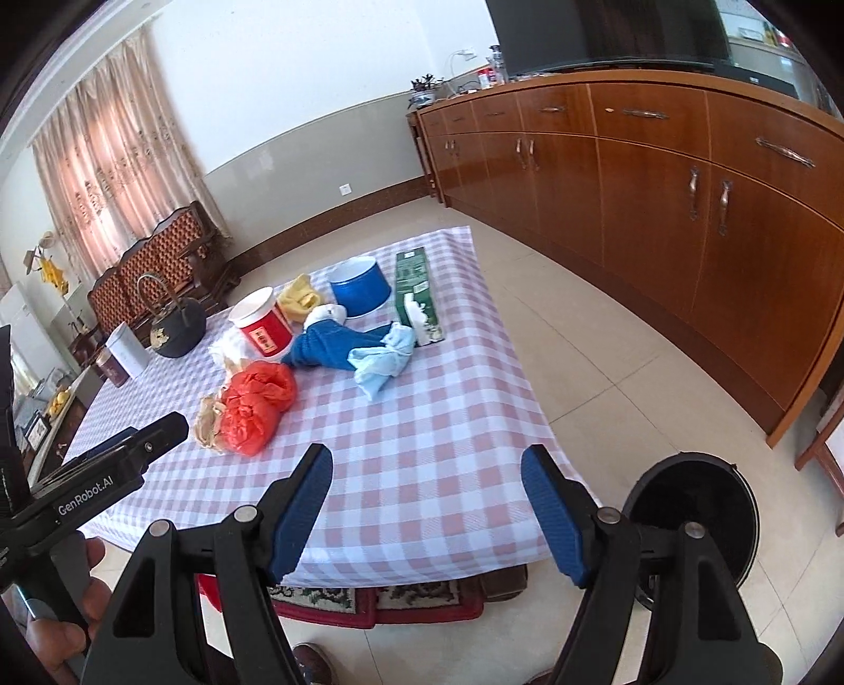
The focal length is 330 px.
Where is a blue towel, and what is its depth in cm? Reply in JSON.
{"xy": [326, 343], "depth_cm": 32.1}
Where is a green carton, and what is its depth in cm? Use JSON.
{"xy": [414, 298], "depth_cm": 30.3}
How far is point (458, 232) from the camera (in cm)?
56.0
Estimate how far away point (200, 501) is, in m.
0.254
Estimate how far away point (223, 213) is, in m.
2.119
